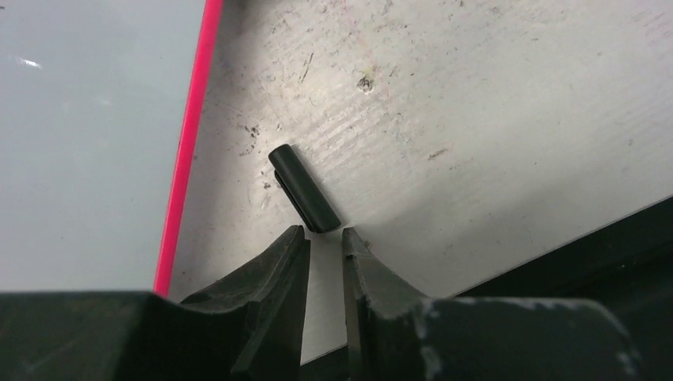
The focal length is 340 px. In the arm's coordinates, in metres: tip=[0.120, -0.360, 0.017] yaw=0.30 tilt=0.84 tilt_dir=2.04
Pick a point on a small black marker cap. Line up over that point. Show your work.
Small black marker cap: at (321, 220)
Spot straight below the gripper: (322, 233)
Offset right in the picture ≈ 0.000 m
Offset up in the picture ≈ 0.006 m
Picture right, in the arm's axes = (cos(yaw), sin(yaw)) = (cos(0.30), sin(0.30)) = (0.955, 0.296)
Picture up, in the arm's axes = (-sin(yaw), cos(yaw)) = (-0.296, 0.955)
Move = offset right * picture right + offset up * picture up = 0.000 * (0.955, 0.296) + 0.006 * (-0.296, 0.955) = (-0.002, 0.006) m
Target = tip + move = (0.120, -0.360) + (-0.002, 0.006) = (0.118, -0.354) m
Distance to move = sqrt((-0.002)^2 + 0.006^2) = 0.006 m
Already lined up (within 0.02 m)? 0.006 < 0.02, so yes
